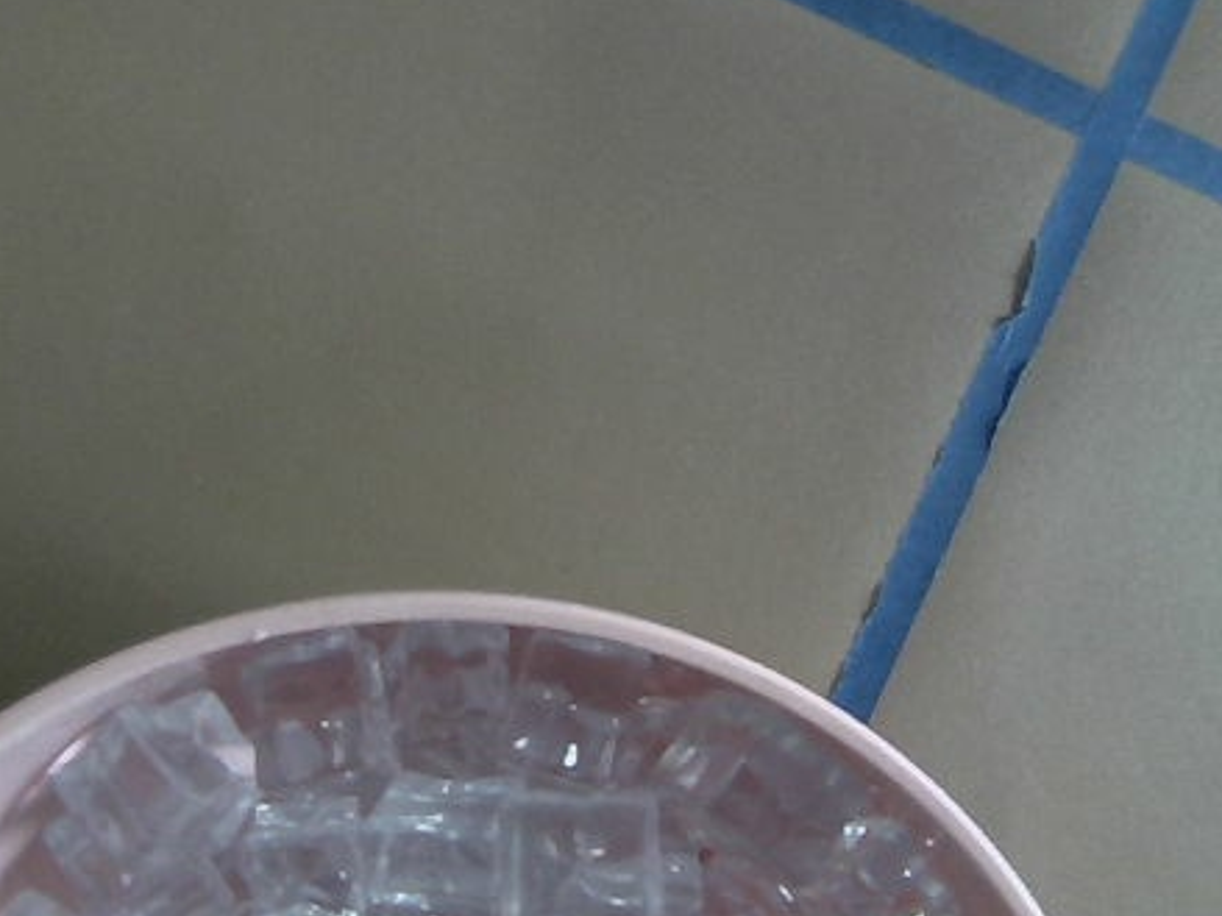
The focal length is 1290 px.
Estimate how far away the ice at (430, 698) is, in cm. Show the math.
Actual span ~ 2.0 cm
Opposite edges: (388, 698), (505, 698)
Span in pixels = 505 - 388 = 117 px
Distance from the camera = focal length * actual span / span in pixels = 1290 * 2.0 / 117 = 22.1 cm
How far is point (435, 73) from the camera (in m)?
0.26
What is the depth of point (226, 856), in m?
0.21
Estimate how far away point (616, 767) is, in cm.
21.3
